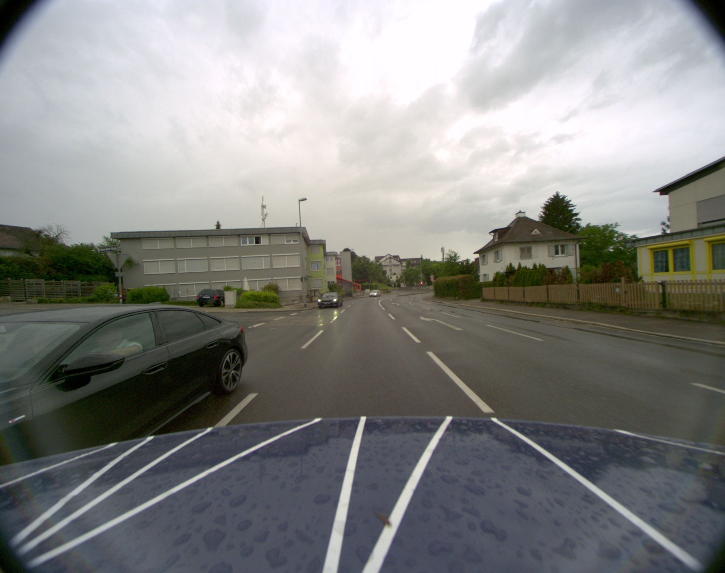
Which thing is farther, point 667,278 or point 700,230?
point 667,278

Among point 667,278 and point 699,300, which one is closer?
point 699,300

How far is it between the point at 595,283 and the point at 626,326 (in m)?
4.52

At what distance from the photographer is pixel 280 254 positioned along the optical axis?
34900mm

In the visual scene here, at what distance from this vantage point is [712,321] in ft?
24.5

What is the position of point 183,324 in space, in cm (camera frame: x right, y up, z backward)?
(-238, -46, -335)

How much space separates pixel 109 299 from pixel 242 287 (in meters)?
12.8

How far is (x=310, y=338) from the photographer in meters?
8.72

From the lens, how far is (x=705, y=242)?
12.9 metres

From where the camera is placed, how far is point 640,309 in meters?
9.51

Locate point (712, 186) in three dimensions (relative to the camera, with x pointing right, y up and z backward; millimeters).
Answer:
(19571, 5758, -14285)

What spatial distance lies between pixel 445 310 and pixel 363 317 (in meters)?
6.13

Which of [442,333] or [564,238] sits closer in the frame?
[442,333]

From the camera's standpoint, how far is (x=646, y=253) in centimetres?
1578

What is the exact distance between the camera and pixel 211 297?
21022mm

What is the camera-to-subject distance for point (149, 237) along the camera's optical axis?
3273 centimetres

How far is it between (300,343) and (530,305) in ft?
47.8

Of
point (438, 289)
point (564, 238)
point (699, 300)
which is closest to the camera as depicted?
point (699, 300)

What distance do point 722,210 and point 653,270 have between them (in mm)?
4110

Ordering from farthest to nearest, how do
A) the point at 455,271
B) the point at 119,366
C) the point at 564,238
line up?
the point at 455,271 > the point at 564,238 > the point at 119,366

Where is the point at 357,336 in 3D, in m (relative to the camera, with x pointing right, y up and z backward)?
(-0.23, -1.65, -8.93)

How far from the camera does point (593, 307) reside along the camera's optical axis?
1137cm

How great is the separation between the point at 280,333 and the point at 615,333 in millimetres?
11487
